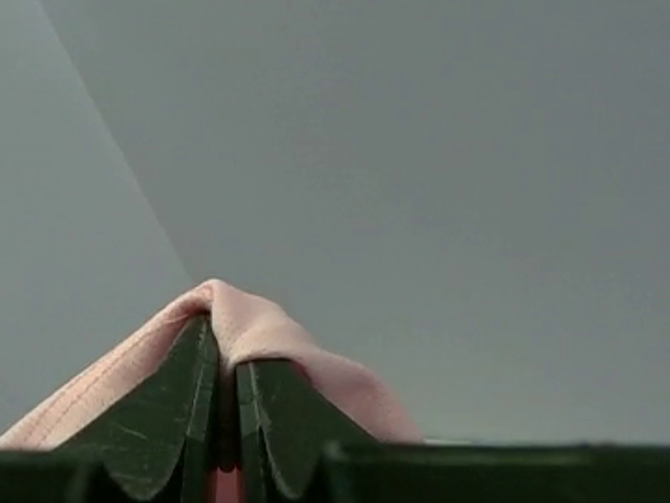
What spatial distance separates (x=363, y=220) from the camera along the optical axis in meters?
0.95

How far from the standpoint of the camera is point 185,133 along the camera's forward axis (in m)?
0.99

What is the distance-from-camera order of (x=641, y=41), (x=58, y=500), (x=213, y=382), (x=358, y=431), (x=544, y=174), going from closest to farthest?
(x=58, y=500) → (x=358, y=431) → (x=213, y=382) → (x=641, y=41) → (x=544, y=174)

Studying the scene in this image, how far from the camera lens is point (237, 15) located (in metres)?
0.85

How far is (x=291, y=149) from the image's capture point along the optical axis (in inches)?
36.59

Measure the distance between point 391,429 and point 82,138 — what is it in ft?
3.23

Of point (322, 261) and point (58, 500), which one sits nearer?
point (58, 500)

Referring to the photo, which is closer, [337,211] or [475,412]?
[337,211]

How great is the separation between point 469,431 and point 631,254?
39.0 cm

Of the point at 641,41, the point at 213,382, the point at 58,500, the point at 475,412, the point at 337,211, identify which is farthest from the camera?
the point at 475,412

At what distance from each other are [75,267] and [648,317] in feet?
2.39

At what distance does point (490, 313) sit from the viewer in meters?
0.95

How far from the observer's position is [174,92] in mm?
958

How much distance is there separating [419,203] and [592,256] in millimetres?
195

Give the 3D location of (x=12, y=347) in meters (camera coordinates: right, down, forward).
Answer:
(-0.427, 0.128, 0.926)

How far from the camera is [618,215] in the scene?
31.30 inches

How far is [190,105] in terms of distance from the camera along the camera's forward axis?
37.67 inches

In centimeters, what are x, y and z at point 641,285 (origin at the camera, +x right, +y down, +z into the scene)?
(32.2, 3.5, 83.2)

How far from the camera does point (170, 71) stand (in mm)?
939

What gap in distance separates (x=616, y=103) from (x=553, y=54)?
7.4 cm

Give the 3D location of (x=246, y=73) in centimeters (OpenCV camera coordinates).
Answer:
(-10.9, -21.9, 88.8)

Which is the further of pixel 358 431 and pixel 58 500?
pixel 358 431

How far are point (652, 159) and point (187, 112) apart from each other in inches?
21.93
